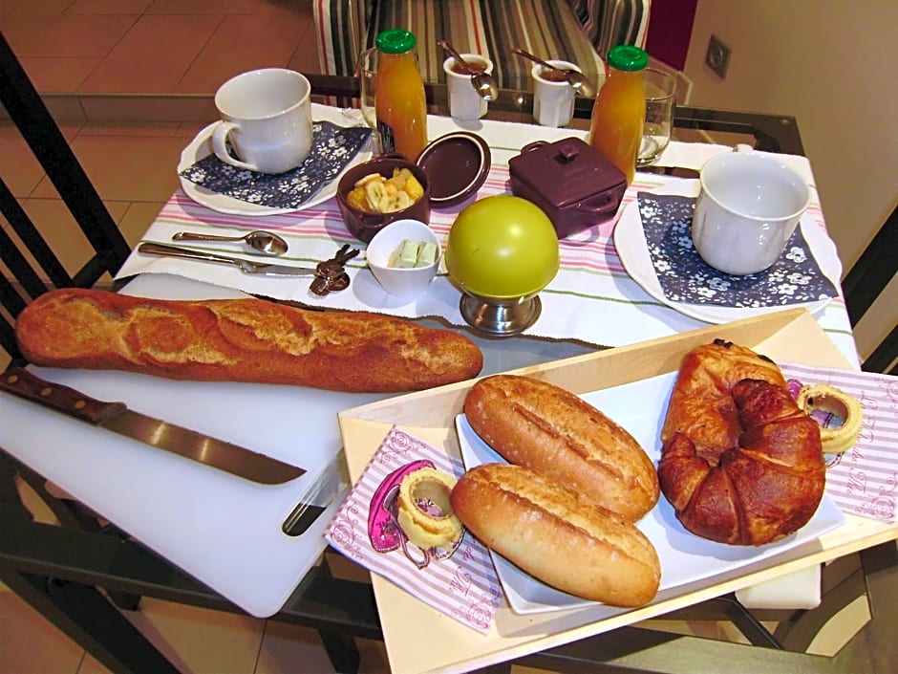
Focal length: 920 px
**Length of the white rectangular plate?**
0.323 metres

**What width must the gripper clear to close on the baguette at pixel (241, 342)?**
0.083 metres

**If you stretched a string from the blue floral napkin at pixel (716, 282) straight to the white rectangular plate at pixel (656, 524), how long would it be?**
0.320 metres

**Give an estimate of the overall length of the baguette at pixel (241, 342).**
0.479 metres

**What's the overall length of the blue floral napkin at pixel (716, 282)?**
0.223 metres

